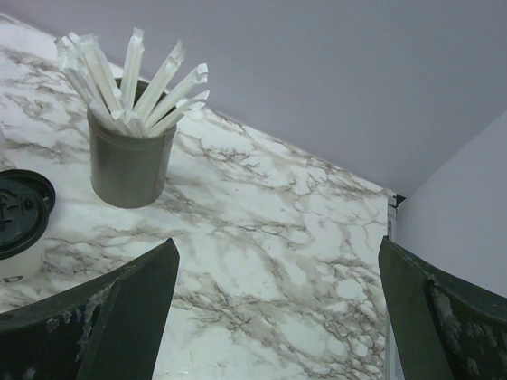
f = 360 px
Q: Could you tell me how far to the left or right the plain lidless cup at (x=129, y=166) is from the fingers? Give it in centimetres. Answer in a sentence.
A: For the fingers to line up with the plain lidless cup at (x=129, y=166), the hand should shift 20.1 cm to the left.
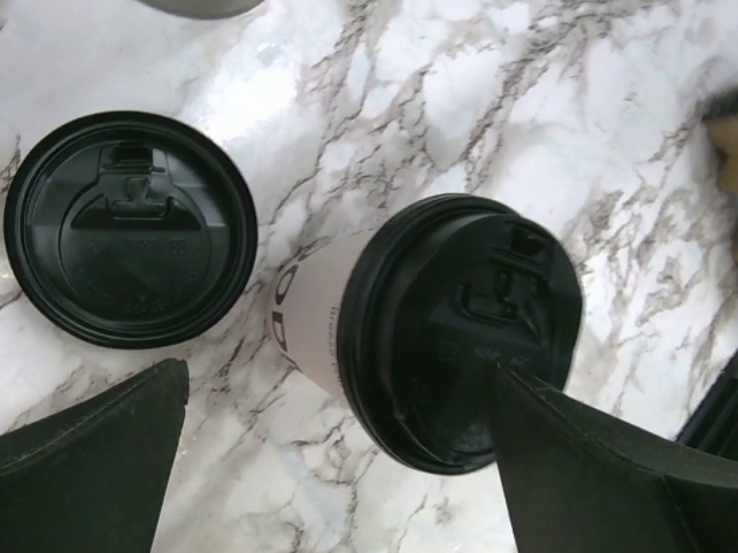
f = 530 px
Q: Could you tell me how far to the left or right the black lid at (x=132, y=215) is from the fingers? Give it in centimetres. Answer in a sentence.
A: For the fingers to line up with the black lid at (x=132, y=215), the hand should shift 8.4 cm to the left.
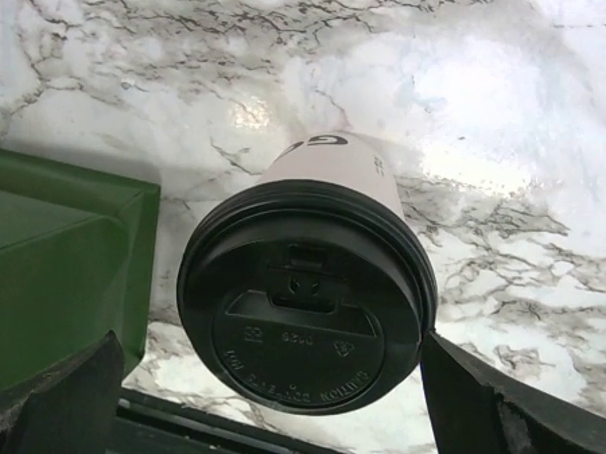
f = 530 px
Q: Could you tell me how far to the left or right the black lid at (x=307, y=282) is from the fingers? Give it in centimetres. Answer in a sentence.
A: For the fingers to line up with the black lid at (x=307, y=282), the hand should shift 1.1 cm to the right.
